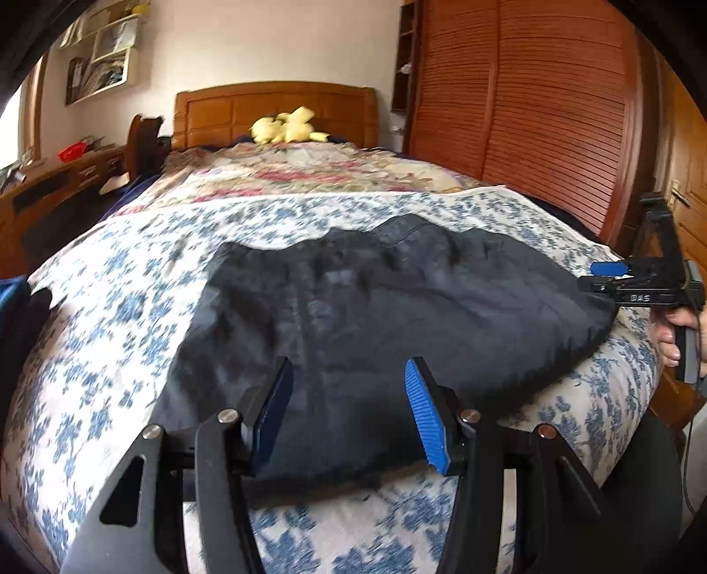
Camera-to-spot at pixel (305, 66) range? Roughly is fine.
around 1388 mm

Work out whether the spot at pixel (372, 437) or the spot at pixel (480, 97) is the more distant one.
the spot at pixel (480, 97)

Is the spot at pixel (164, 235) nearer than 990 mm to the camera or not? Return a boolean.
true

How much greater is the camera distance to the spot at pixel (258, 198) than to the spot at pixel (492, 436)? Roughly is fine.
around 572 mm

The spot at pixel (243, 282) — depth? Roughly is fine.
around 249 mm

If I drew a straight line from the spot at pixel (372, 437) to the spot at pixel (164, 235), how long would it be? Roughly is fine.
around 518 mm

